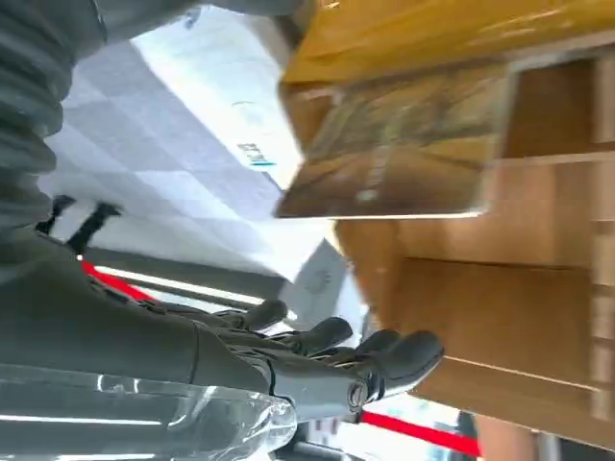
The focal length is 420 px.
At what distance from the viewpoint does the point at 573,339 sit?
17.0cm

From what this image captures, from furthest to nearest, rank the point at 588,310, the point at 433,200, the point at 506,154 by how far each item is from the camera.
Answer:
1. the point at 588,310
2. the point at 506,154
3. the point at 433,200

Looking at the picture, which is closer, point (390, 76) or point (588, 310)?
point (390, 76)

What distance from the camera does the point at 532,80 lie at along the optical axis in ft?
0.43

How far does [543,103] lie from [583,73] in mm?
15

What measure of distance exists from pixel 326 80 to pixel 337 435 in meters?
1.37

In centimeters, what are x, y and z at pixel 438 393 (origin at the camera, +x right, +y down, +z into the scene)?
(6.8, 8.5, 21.1)

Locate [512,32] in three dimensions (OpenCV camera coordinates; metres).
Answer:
(0.054, -0.052, 0.106)

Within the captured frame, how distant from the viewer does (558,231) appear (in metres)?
0.18

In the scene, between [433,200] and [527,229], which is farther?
[527,229]

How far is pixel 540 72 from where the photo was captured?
5.21 inches

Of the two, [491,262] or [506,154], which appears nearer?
[506,154]

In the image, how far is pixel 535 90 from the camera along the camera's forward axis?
0.13m

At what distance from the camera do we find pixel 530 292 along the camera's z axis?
190 millimetres

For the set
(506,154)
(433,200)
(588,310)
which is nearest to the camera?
(433,200)

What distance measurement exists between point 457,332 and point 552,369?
43 millimetres

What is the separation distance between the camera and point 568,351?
0.554 feet

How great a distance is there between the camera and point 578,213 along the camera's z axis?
169mm

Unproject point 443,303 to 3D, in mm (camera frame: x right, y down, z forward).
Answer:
(70, 38, 210)

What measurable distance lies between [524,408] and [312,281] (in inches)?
49.68

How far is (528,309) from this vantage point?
186 millimetres
